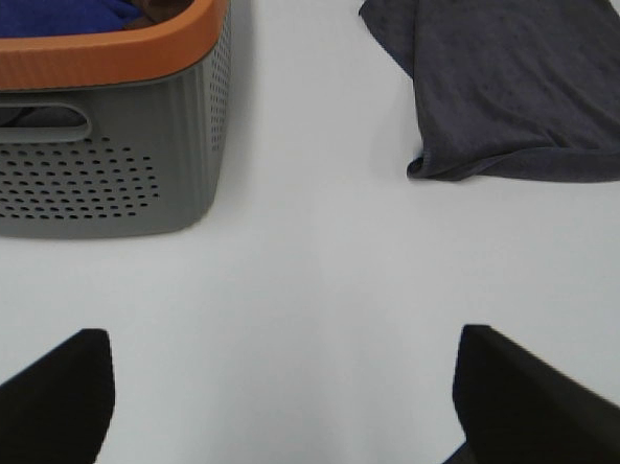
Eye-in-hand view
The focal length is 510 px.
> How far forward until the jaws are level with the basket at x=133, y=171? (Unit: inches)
9.1
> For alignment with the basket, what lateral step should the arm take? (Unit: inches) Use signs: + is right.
-3.8
